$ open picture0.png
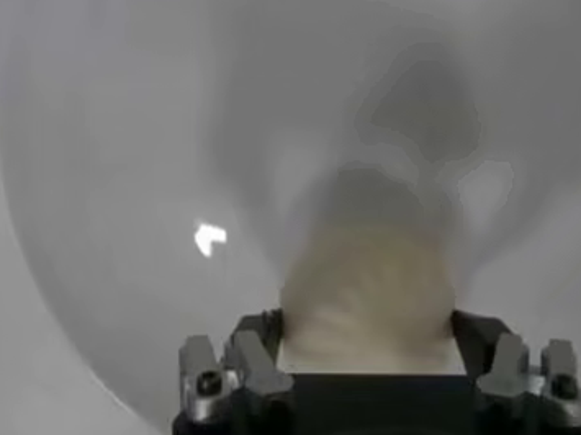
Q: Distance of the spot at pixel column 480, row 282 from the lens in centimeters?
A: ~24.8 cm.
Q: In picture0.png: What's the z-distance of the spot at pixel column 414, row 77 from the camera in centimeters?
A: ~23.4 cm.
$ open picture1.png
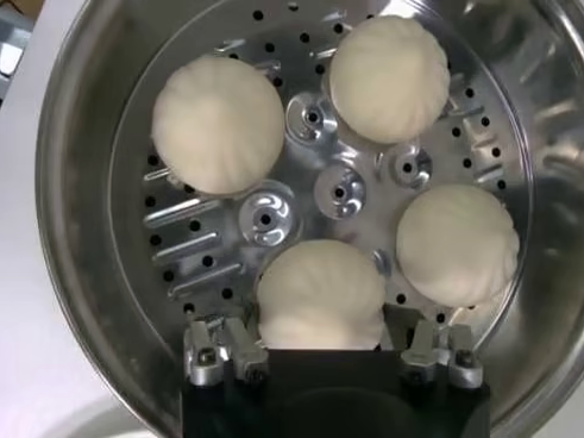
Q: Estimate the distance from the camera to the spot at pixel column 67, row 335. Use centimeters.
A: ~36.4 cm.
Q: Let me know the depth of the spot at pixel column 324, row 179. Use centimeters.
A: ~25.3 cm.
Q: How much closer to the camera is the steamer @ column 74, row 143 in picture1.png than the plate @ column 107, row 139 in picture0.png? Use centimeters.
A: 6.0 cm.
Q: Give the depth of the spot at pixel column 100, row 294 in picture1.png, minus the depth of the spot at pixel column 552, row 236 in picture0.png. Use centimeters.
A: -5.9 cm.
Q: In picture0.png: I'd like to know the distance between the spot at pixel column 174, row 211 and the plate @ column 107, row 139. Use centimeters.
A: ~4.2 cm.
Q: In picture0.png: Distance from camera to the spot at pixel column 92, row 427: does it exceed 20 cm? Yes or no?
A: Yes.
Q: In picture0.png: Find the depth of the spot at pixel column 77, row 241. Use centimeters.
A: ~24.4 cm.
